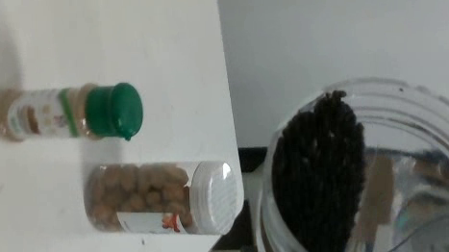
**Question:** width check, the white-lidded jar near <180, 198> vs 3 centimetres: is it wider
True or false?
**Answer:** true

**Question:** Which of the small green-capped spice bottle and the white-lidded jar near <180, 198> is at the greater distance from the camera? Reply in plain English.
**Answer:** The white-lidded jar lies farther out.

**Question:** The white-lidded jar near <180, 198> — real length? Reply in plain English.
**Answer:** Best guess, 13.2 centimetres.

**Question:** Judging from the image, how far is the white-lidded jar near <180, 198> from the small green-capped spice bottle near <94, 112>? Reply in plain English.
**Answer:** Approximately 12.4 centimetres.

